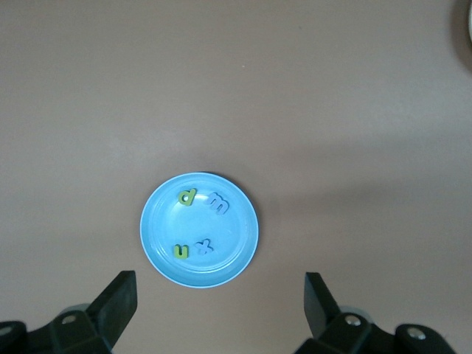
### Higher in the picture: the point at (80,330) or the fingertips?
the fingertips

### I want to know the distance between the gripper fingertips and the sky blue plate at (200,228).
34.0cm

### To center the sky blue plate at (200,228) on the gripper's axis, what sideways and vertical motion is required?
5.5cm left; 5.1cm down

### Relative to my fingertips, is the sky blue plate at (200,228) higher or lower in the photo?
higher

